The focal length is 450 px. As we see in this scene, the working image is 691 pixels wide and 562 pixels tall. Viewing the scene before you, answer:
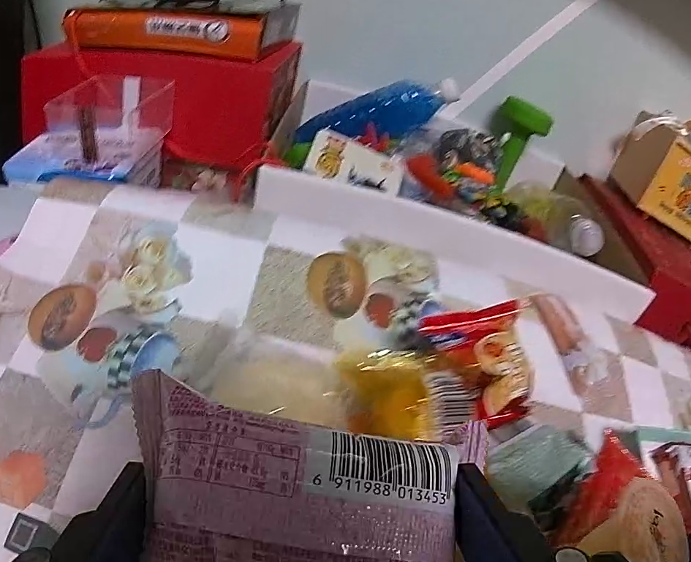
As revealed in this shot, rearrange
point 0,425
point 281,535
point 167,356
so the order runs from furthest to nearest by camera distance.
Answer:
point 167,356 > point 0,425 > point 281,535

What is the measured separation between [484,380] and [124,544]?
0.617ft

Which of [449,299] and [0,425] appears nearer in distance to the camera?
[0,425]

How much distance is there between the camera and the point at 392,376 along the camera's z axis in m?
0.199

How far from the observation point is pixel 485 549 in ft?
0.273

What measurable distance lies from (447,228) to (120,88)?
0.359 m

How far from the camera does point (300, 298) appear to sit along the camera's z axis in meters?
0.280

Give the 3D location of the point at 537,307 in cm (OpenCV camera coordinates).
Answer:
(15.6, 1.7, 34.1)

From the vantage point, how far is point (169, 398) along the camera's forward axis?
4.16 inches

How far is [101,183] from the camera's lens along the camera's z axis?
0.302m

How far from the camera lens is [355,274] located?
30.3 cm

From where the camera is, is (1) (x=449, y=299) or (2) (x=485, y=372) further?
(1) (x=449, y=299)

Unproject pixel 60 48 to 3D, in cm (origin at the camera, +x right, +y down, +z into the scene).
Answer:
(-32.1, -29.4, 40.5)

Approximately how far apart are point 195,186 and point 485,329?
1.198 ft

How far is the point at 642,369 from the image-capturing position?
0.339 meters

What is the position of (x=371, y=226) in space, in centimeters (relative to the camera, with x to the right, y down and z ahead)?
(2.2, -4.5, 36.6)

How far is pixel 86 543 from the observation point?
0.066 m

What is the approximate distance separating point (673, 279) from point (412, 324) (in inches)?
15.48

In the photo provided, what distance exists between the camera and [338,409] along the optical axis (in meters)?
0.197

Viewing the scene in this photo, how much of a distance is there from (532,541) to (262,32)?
0.459 metres

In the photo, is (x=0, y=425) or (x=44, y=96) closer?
(x=0, y=425)

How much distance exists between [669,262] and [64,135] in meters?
0.700

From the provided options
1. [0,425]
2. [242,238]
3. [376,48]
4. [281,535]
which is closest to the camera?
[281,535]
